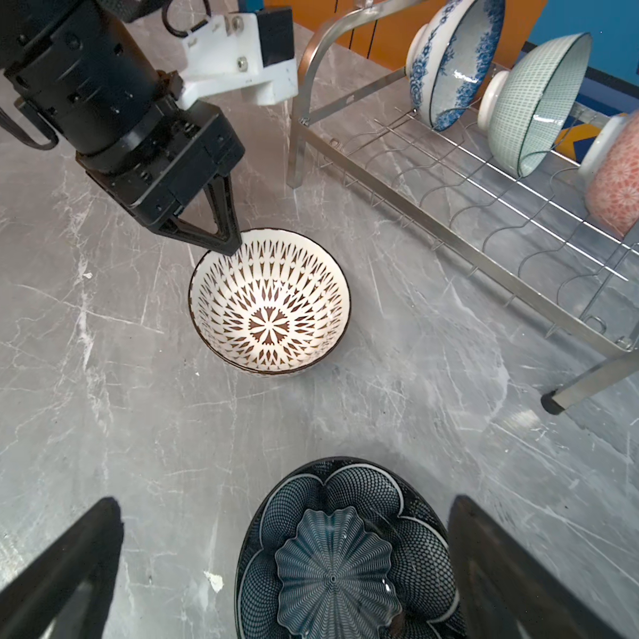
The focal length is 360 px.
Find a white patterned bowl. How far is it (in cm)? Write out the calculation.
Position in the image: (269, 296)
Edge pixels: (203, 340), (338, 264)
Span in the image = sqrt((338 - 203)^2 + (340 - 264)^2) = 155 px
Real span: about 12.2 cm
Distance = focal length * real span / span in the image = 360 * 12.2 / 155 = 28.3 cm
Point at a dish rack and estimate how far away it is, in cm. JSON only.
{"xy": [528, 238], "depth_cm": 38.5}
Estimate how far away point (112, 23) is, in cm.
15.5
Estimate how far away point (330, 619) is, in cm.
20.4
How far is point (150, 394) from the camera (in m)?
0.273
